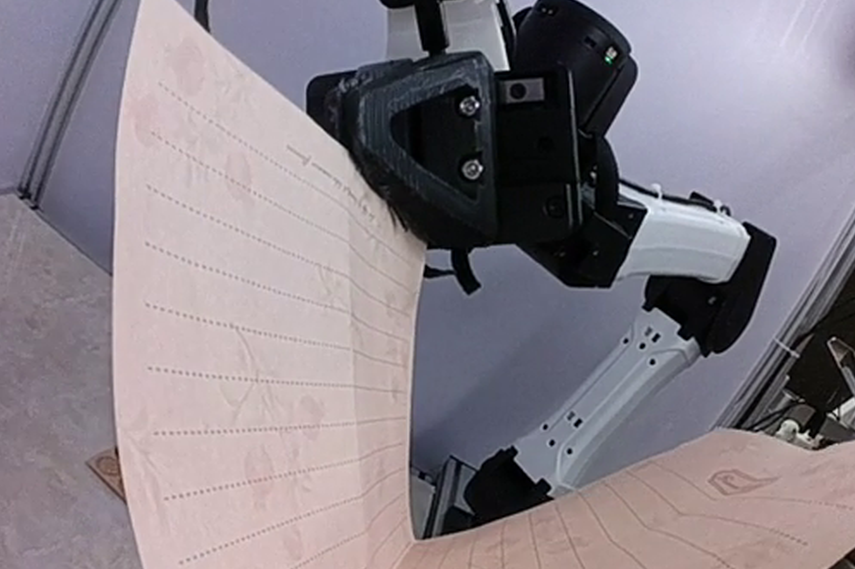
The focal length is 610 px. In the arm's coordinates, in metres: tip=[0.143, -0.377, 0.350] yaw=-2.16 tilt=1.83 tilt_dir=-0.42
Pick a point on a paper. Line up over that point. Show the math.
Paper: pixel (270, 277)
Spot straight below the gripper: below the picture
Error right in the picture ≈ -0.058 m
Error up in the picture ≈ 0.012 m
Picture right, in the arm's axes = (cos(yaw), sin(yaw)) = (cos(-2.16), sin(-2.16)) = (-0.556, -0.831)
Picture up, in the arm's axes = (-sin(yaw), cos(yaw)) = (0.831, -0.556)
Move = error right × picture right + error up × picture up = -0.058 × (-0.556, -0.831) + 0.012 × (0.831, -0.556) = (0.042, 0.042) m
Goal = tip + move = (0.143, -0.377) + (0.042, 0.042) = (0.185, -0.335) m
Distance to move = √(0.042² + 0.042²) = 0.059 m
Lined up already (within 0.02 m)? 0.059 ≥ 0.02, so no
